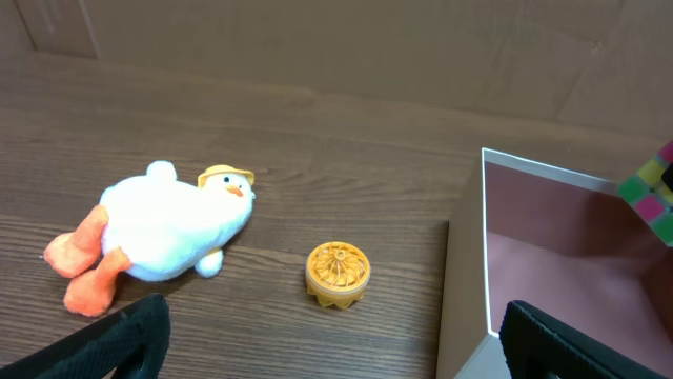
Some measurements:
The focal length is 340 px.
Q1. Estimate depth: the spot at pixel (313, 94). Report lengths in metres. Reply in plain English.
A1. The camera is 0.581m from the spot at pixel (313, 94).

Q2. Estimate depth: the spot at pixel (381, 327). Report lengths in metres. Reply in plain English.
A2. The camera is 0.261m from the spot at pixel (381, 327).

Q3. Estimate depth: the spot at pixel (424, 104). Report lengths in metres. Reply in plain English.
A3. The camera is 0.600m from the spot at pixel (424, 104).

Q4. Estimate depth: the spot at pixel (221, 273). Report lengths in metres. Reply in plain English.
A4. The camera is 0.282m from the spot at pixel (221, 273).

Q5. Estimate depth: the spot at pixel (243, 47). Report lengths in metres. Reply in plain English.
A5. The camera is 0.555m from the spot at pixel (243, 47).

